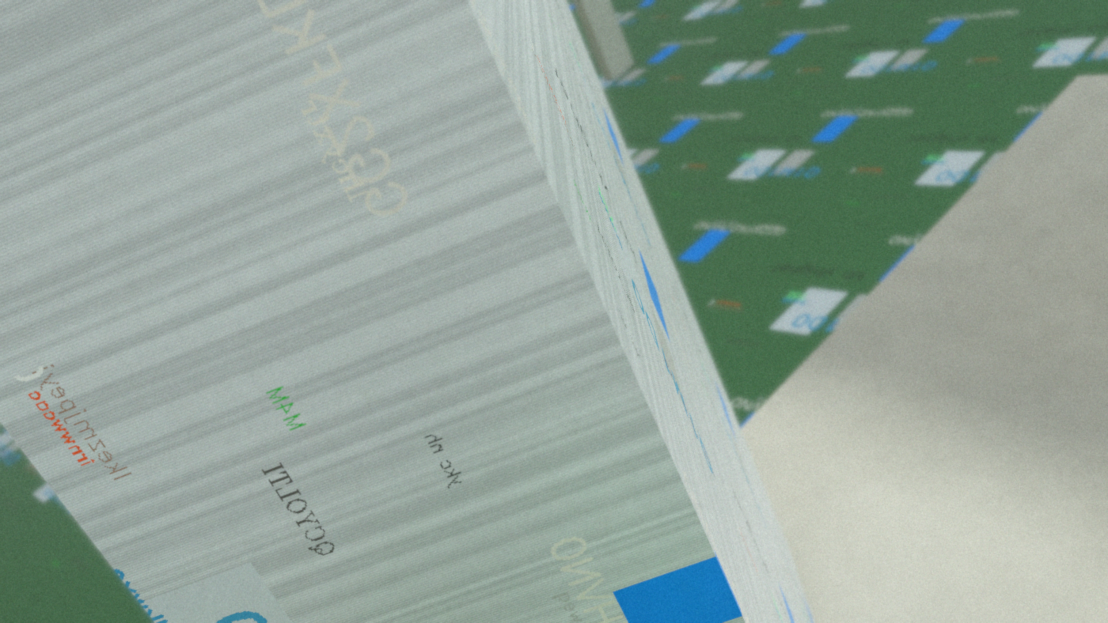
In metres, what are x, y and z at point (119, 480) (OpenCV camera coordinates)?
(-0.042, 0.016, 0.111)

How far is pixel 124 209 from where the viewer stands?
9.8cm

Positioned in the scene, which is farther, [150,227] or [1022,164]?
[1022,164]

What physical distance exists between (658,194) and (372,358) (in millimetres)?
2090

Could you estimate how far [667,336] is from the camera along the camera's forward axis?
0.573ft

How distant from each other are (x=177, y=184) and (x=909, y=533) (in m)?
0.296

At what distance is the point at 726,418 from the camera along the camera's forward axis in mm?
272

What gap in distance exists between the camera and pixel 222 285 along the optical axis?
0.102 m

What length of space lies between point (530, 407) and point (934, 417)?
308 millimetres

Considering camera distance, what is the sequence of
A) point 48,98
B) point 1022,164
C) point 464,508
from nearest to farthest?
1. point 48,98
2. point 464,508
3. point 1022,164

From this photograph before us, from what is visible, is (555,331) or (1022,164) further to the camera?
(1022,164)

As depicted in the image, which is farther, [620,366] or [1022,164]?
[1022,164]

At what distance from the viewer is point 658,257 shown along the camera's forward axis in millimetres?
243

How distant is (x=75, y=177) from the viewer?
9.7cm

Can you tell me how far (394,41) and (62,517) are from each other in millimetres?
2135

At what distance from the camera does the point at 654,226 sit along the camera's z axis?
27.9 cm

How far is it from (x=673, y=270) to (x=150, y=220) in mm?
207

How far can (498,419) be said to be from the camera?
11.0 centimetres

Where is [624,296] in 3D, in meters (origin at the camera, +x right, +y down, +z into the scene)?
(0.008, -0.002, 0.129)

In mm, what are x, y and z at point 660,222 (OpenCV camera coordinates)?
(191, -159, 2063)

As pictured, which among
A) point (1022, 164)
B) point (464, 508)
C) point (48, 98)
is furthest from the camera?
point (1022, 164)

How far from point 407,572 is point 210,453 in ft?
0.077

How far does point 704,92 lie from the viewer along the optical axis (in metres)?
2.536
